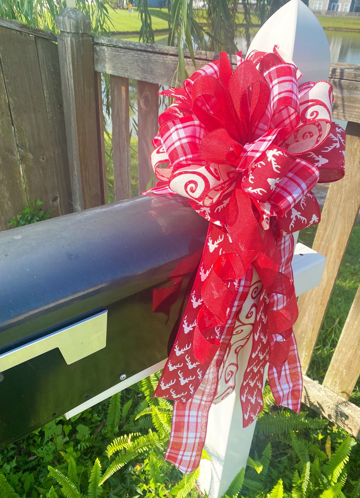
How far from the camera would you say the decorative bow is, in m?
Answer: 0.595 m
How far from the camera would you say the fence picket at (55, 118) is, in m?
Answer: 1.601 m
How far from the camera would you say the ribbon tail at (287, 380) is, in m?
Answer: 0.783 m
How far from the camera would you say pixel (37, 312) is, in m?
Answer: 0.546 m
